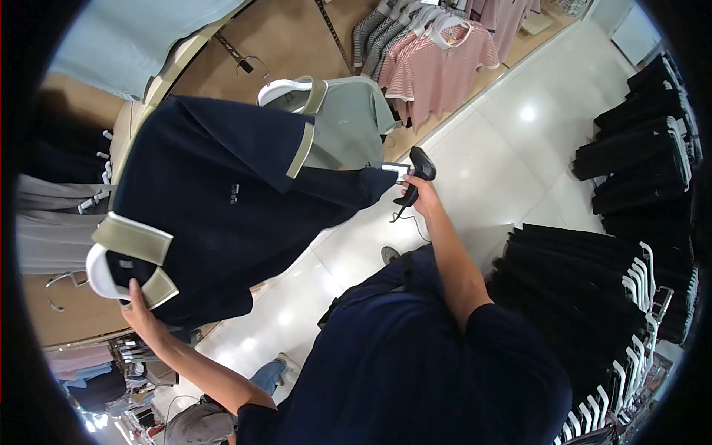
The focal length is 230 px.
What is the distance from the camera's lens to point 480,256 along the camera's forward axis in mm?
1388

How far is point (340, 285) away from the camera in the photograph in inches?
73.17

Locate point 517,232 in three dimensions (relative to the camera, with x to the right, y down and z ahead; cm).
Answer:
(98.2, 10.1, 119.2)

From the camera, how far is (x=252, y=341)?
6.255 feet

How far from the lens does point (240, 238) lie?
0.416m

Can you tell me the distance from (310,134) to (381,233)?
4.028ft

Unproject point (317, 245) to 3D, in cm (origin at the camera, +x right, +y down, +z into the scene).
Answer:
(-32.8, 20.5, 161.2)

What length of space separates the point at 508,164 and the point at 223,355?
3.506m

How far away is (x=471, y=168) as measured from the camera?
55.49 inches

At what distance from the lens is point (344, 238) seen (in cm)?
159.3

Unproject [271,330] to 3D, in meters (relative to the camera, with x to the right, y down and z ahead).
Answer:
(-0.867, 1.073, 1.834)

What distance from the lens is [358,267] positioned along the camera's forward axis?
167.9 cm

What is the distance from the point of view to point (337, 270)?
5.777ft

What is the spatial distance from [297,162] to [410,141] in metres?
1.234

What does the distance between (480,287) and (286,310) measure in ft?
6.062

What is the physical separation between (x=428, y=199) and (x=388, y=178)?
0.120m

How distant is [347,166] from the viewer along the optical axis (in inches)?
45.17

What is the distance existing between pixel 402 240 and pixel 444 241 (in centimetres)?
96.8
